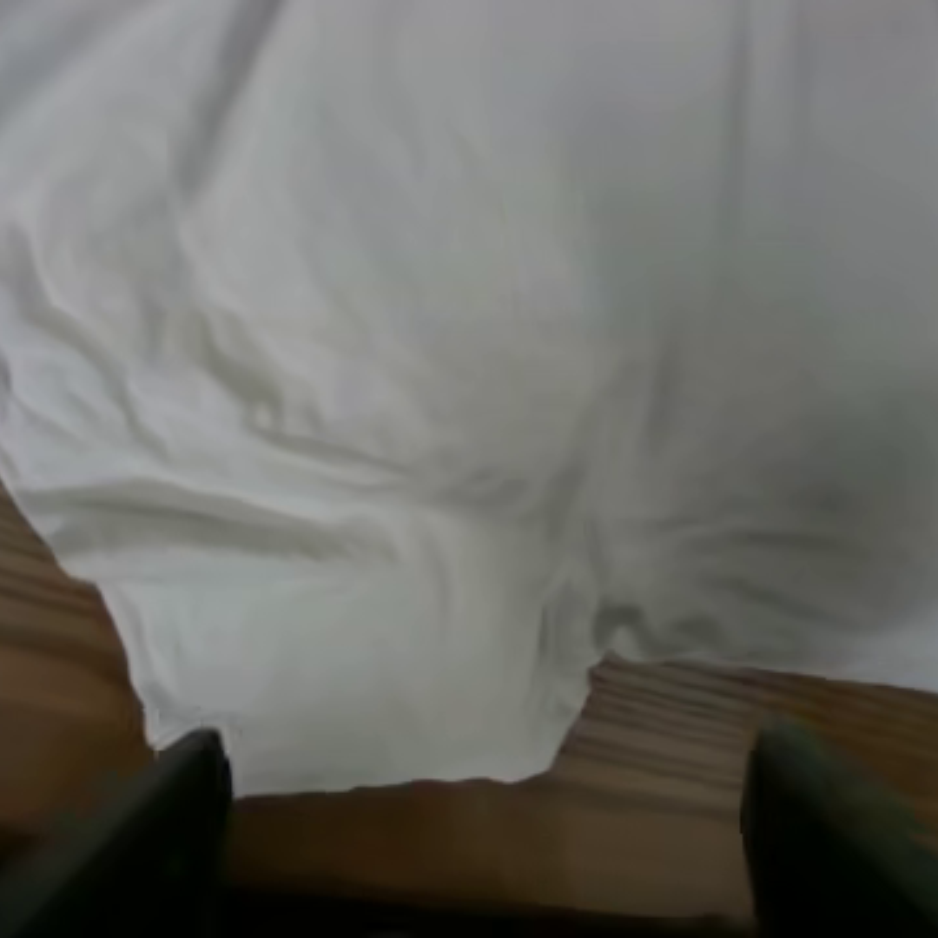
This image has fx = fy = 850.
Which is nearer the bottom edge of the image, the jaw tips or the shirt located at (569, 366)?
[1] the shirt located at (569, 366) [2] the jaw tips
[2] the jaw tips
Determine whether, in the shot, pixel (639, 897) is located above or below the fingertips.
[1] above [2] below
[2] below
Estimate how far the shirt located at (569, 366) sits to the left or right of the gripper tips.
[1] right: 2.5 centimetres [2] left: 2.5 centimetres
[1] right: 2.5 centimetres
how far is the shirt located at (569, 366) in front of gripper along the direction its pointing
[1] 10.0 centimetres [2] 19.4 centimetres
[2] 19.4 centimetres
